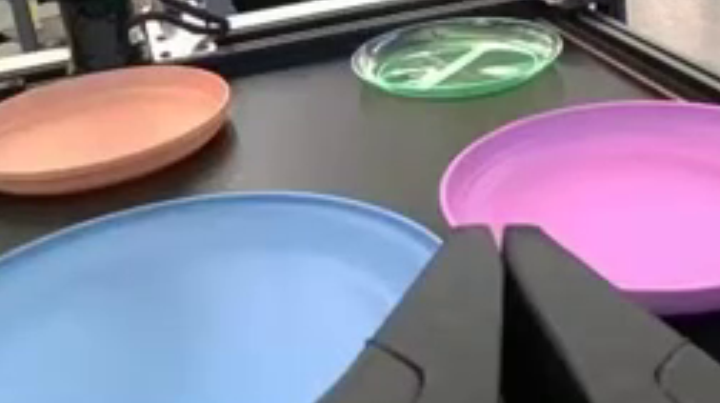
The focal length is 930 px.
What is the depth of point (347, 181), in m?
0.545
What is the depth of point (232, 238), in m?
0.470
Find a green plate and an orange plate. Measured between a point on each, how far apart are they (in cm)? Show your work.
Green plate: pixel (464, 58), depth ~ 70.4 cm
Orange plate: pixel (95, 130), depth ~ 63.9 cm
Difference in the image plane ~ 26.4 cm
Depth difference = 70.4 - 63.9 = 6.5 cm
Total distance = sqrt(difference in the image plane**2 + depth difference**2) = sqrt(26.4**2 + 6.5**2) = 27.2 cm
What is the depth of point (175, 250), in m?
0.464
